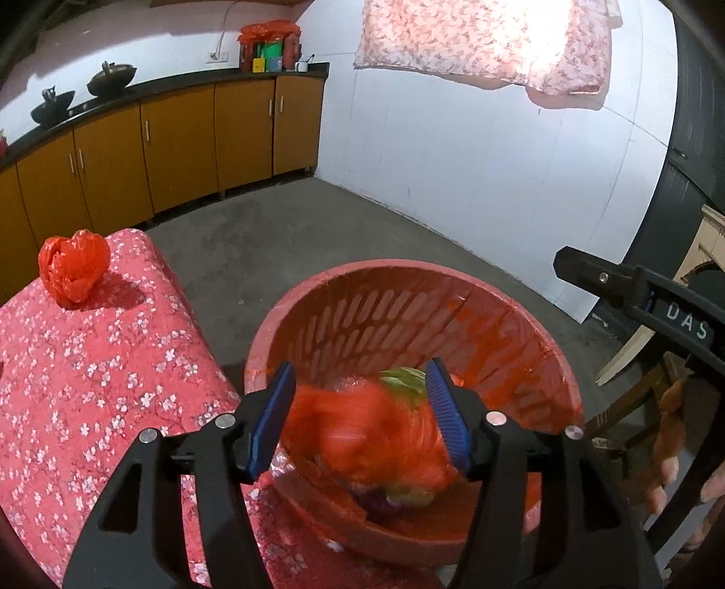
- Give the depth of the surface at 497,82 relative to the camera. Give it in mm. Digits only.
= 830
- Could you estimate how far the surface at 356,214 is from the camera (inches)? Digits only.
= 59.5
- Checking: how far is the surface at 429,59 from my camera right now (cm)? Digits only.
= 95.6
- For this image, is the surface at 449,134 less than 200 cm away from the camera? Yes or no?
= yes
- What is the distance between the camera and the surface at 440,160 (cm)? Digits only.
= 123.1
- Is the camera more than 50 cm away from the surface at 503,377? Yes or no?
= no
